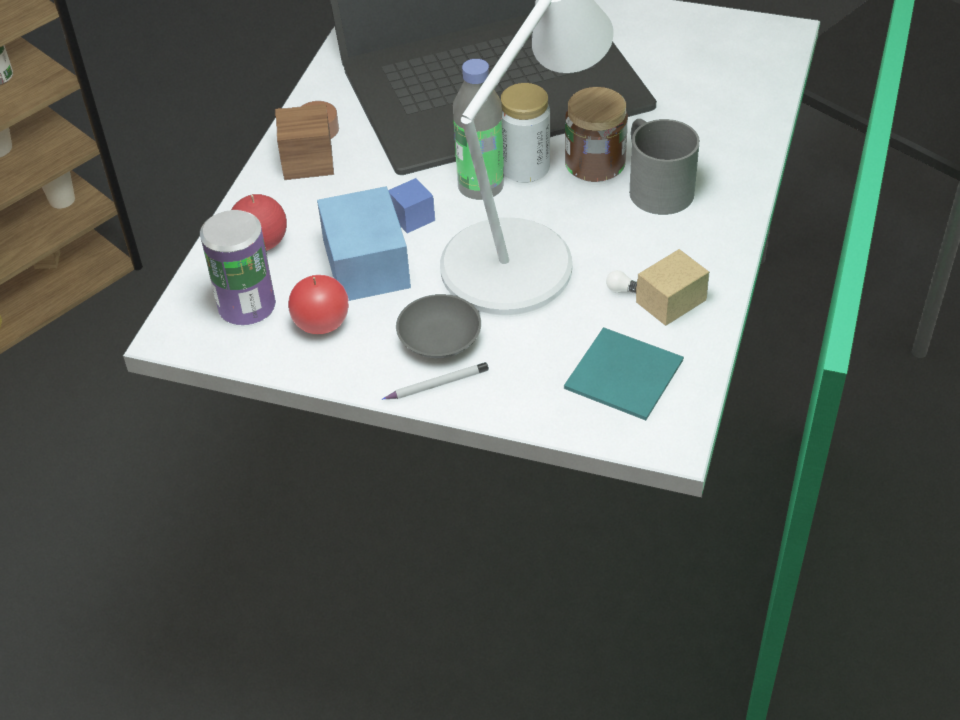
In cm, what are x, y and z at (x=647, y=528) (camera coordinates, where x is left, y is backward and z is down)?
(-28.9, -245.1, 29.1)

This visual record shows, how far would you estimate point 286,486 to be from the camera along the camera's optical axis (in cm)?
253.9

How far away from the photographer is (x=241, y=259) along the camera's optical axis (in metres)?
1.52

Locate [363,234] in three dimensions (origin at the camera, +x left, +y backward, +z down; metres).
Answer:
(0.131, -1.593, -0.141)

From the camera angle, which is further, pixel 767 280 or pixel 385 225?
pixel 767 280

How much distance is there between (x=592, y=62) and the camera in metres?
1.51

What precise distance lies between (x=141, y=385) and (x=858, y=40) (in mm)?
1492

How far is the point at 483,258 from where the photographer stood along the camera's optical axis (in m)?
1.63

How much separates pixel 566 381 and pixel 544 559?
953 millimetres

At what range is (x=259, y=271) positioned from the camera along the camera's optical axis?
1548mm

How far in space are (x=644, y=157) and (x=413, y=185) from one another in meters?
0.28

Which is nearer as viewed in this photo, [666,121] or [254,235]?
[254,235]

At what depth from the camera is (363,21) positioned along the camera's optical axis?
1.89m

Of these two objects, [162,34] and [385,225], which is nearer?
[385,225]

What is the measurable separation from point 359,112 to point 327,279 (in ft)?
1.23

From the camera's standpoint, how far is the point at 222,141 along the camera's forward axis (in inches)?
126.35

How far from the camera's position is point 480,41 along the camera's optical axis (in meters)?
1.93

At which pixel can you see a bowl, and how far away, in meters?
(438, 325), 1.582 meters
